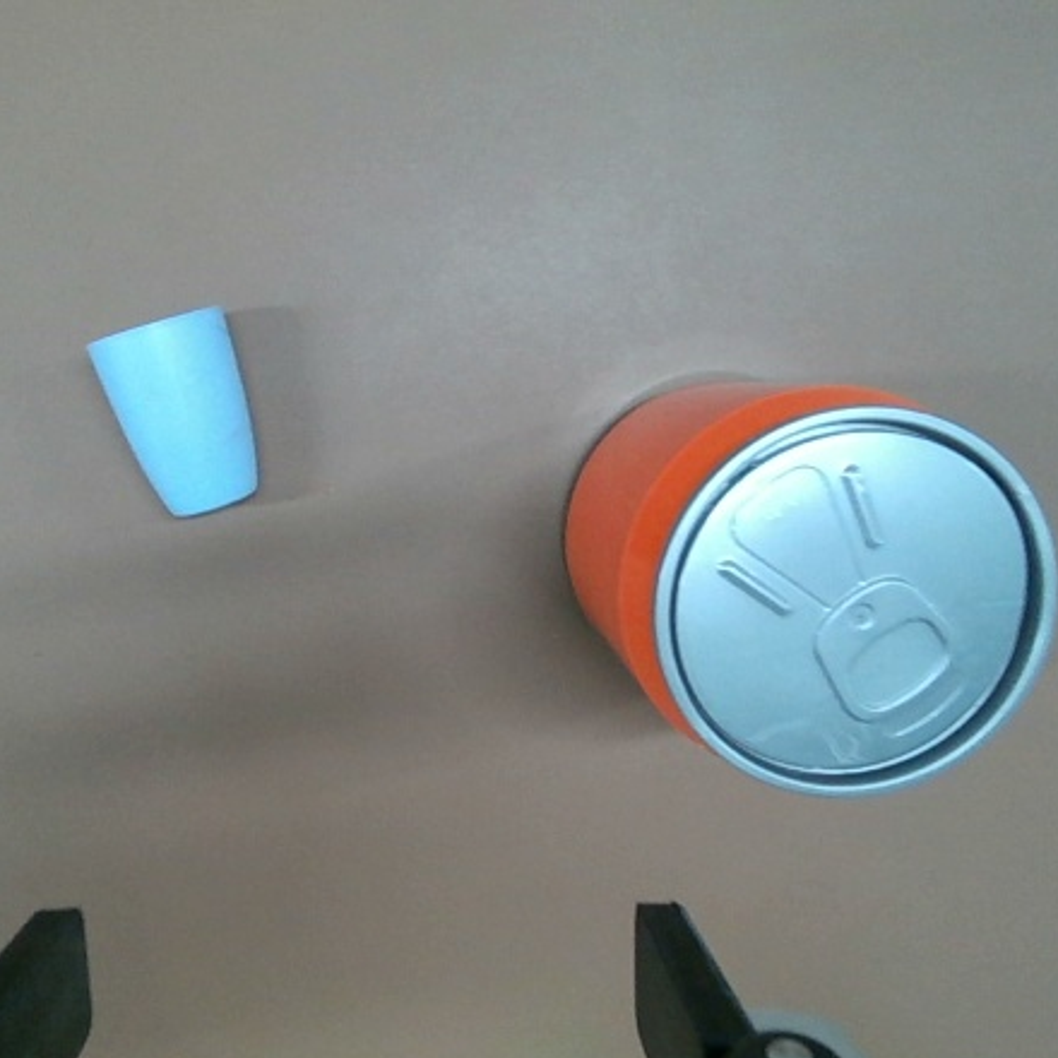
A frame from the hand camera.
The light blue cup at 169,373 less wide than 2 inches?

Nope

I'm curious how long the light blue cup at 169,373 is.

Estimated 4.2 inches.

I'm trying to figure out if the light blue cup at 169,373 or the can at 816,571 is closer to the camera. Which?

The can, it seems.

